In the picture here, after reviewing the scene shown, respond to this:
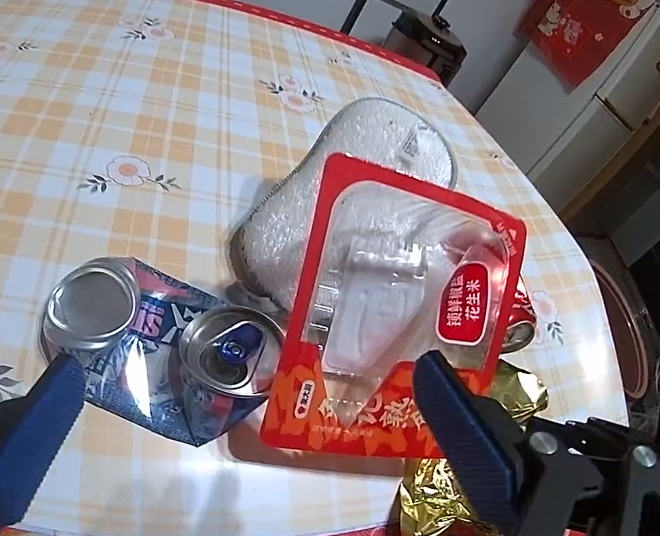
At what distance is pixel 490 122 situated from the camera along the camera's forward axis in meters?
1.765

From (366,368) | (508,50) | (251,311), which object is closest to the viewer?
(251,311)

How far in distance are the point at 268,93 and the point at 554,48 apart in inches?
63.43

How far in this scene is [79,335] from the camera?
6.60 inches

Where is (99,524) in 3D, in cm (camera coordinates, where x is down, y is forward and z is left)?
(12.1, 14.1, 9.7)

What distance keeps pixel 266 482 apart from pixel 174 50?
40.1 cm

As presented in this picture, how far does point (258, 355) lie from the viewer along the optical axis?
7.75 inches

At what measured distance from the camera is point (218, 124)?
327 millimetres

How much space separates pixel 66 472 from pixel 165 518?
5.1 centimetres

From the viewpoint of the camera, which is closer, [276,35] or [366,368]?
[366,368]

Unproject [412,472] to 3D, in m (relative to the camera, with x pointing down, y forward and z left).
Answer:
(0.124, 0.230, -0.055)

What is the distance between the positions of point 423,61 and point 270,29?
0.886 m

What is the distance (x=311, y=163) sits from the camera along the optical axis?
0.254 m

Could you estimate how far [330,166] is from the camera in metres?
0.184

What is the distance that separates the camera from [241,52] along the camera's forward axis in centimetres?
42.0

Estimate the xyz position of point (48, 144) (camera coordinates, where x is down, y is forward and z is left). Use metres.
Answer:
(-0.087, 0.234, 0.196)

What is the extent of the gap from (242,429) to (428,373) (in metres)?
0.130

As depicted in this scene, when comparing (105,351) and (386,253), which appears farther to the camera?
(386,253)

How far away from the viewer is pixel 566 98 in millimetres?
1393

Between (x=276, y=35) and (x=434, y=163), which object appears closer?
(x=434, y=163)

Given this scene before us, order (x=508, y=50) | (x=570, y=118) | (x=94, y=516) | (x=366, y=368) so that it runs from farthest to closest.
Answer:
(x=508, y=50), (x=570, y=118), (x=366, y=368), (x=94, y=516)

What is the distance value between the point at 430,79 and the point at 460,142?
7.34 inches

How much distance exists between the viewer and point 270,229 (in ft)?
0.792
